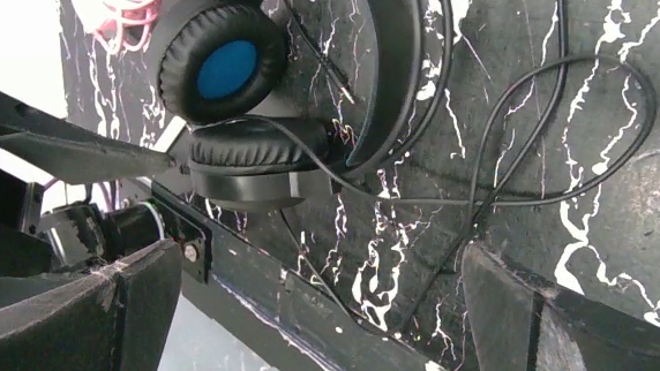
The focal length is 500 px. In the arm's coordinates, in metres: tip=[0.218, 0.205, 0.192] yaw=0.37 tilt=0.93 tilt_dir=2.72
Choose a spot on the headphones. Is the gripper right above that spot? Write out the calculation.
Headphones: at (226, 72)
Where the gripper would land: (552, 159)
Gap right in the picture ≈ -0.217 m
Gap up in the picture ≈ 0.044 m
Picture right, in the arm's axes = (cos(yaw), sin(yaw)) = (cos(0.37), sin(0.37)) = (0.932, 0.362)
Picture up, in the arm's axes = (-sin(yaw), cos(yaw)) = (-0.362, 0.932)
Move = gap right * picture right + gap up * picture up = -0.217 * (0.932, 0.362) + 0.044 * (-0.362, 0.932) = (-0.218, -0.038) m
New position = tip + move = (0.218, 0.205) + (-0.218, -0.038) = (0.000, 0.167) m
Length of the move = sqrt((-0.218)^2 + (-0.038)^2) = 0.221 m
Lined up (within 0.02 m)? 0.221 >= 0.02, so no
